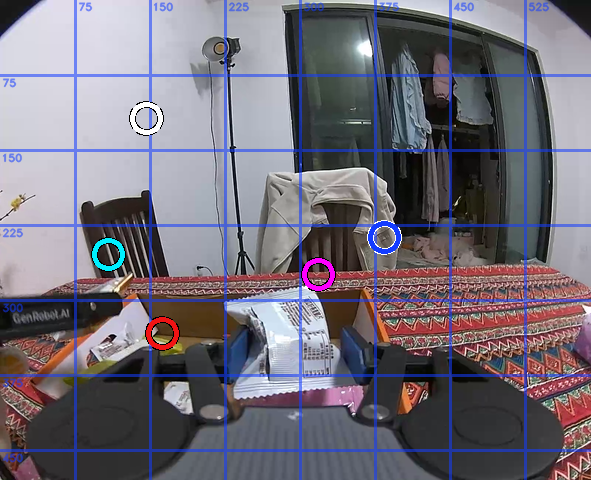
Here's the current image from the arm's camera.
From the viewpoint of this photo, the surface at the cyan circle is seventy-eight centimetres away.
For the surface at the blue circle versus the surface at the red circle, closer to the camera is the surface at the red circle.
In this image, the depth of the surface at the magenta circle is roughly fifty-seven centimetres.
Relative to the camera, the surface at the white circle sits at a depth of one hundred centimetres.
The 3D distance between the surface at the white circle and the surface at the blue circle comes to one hundred twenty centimetres.
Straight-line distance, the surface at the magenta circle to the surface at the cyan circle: seventy-three centimetres.
